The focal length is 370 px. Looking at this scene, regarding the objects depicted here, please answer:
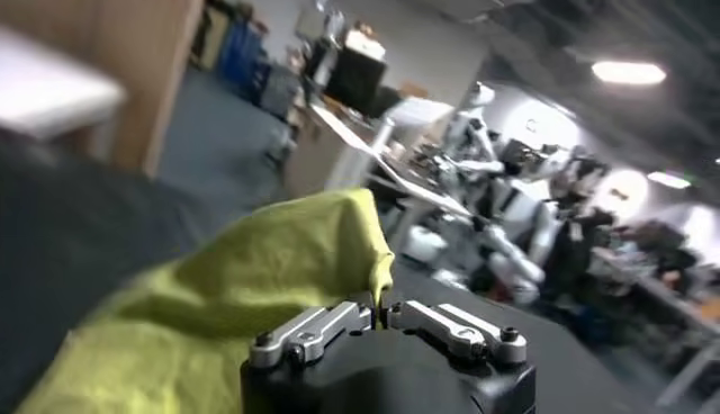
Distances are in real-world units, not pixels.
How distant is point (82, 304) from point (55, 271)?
0.038 m

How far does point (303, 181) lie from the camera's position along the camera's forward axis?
4.325 feet

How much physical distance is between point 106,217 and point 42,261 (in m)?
0.090

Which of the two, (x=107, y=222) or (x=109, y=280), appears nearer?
(x=109, y=280)

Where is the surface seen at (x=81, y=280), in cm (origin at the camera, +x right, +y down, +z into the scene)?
(-23.0, 5.9, 30.2)

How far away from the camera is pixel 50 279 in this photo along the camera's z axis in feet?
0.939

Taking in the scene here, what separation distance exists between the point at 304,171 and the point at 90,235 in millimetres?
979

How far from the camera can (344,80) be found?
83.08 inches

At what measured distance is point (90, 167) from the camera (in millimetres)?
431

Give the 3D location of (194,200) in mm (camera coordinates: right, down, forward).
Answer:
(-229, -11, 507)

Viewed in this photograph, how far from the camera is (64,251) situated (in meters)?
0.315

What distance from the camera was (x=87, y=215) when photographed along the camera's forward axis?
0.364m

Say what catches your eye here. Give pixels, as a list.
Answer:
- shirt (248, 281)

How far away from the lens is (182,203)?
0.485 metres

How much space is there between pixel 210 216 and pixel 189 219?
0.118 feet

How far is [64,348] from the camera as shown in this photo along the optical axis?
24.7 centimetres
